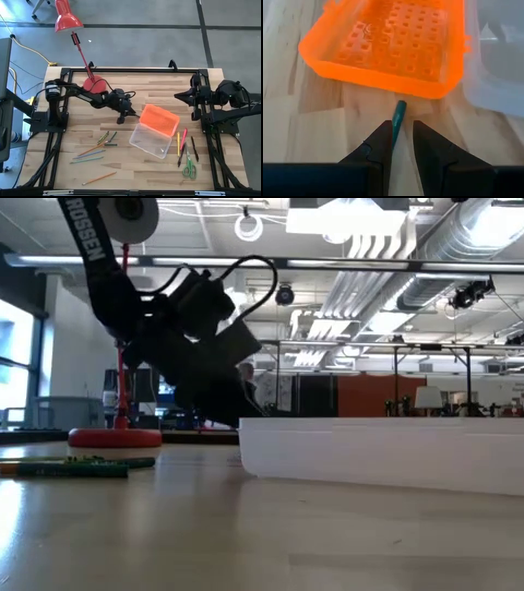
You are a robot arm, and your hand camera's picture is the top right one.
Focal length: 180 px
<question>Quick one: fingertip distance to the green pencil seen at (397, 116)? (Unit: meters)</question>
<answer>Around 0.025 m to the green pencil seen at (397, 116).</answer>
